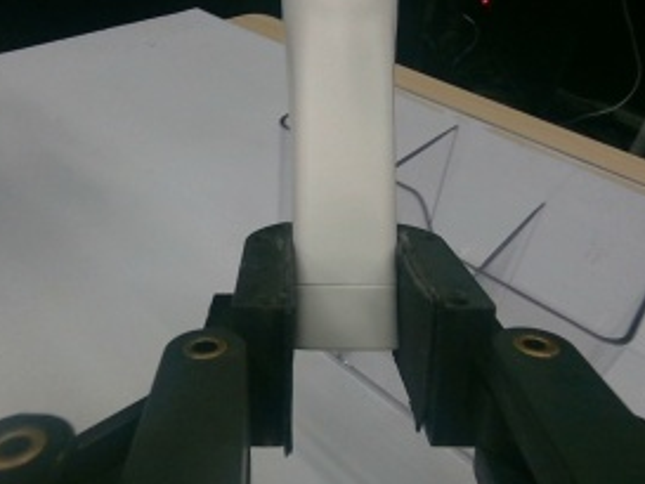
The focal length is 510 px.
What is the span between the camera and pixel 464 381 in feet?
0.245

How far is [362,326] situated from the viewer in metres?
0.088

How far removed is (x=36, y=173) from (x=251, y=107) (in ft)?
0.551

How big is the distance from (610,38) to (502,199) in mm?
1677

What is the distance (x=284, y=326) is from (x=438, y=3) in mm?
1840

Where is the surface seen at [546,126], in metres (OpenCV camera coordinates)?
(0.198, -0.103, 0.465)

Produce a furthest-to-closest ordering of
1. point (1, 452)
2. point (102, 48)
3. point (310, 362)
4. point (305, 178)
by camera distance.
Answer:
point (102, 48), point (310, 362), point (305, 178), point (1, 452)

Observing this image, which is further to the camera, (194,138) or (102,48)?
(102,48)

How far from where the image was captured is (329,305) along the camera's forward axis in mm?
87

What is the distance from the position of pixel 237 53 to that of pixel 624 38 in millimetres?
1487

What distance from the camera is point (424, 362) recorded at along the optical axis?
76mm

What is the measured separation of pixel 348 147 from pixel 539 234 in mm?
138

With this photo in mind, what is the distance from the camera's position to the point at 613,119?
5.477ft

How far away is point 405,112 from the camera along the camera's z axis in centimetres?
20.8

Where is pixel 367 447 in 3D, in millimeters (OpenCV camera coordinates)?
(17, 80, 200)

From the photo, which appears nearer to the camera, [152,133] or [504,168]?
[504,168]

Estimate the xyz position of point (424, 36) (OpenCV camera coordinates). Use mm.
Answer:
(331, -676, 1699)

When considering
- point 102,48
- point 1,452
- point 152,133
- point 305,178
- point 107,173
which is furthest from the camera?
point 102,48

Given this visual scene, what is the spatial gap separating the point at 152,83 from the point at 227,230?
204 millimetres

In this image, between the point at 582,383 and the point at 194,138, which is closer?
the point at 582,383

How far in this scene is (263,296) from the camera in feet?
0.242

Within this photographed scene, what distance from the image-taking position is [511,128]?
45.2 cm

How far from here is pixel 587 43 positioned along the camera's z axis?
1616 mm
